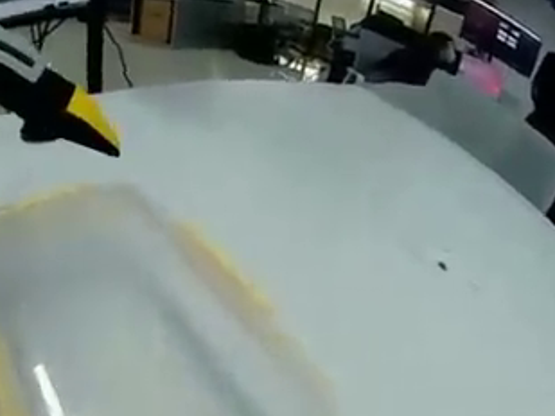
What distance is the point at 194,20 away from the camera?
435.3cm

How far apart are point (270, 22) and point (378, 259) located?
516.2cm

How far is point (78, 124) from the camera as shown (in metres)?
0.192

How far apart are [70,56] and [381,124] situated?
3068 mm

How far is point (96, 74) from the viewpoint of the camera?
73.7 cm

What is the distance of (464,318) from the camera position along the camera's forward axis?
1.016 ft

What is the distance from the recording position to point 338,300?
10.88 inches

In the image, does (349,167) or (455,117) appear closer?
(349,167)

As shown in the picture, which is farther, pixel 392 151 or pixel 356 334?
pixel 392 151

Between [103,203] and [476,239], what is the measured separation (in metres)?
0.442

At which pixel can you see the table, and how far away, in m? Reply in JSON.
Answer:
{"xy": [476, 309], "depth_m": 0.328}

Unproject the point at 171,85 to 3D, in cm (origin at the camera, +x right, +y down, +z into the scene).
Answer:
(-16.6, -21.6, 60.8)

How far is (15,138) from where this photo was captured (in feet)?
1.195

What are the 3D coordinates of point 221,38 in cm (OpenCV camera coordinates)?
(-59.1, -232.2, 473.7)

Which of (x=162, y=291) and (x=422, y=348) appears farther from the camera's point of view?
(x=422, y=348)

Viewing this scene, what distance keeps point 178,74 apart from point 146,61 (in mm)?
532

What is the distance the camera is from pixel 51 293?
0.676 ft

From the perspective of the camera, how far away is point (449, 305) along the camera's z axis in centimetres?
31.8
